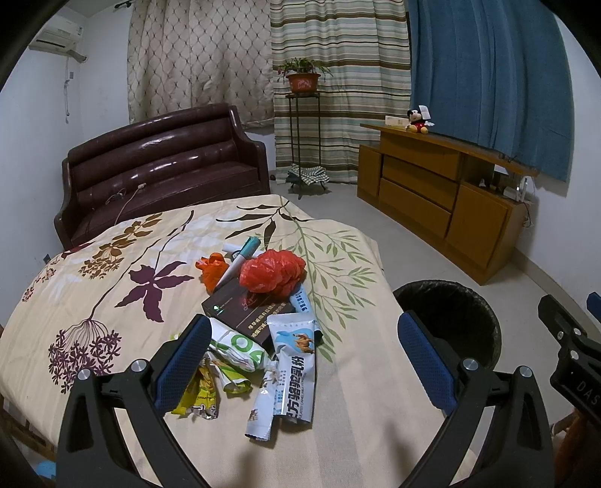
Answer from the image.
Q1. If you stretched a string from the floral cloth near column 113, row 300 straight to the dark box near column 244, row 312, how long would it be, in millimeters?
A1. 224 mm

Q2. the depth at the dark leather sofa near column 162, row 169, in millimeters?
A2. 1671 mm

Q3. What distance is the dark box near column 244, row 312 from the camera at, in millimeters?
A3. 220 mm

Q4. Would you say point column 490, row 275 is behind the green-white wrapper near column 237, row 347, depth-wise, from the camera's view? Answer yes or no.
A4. yes

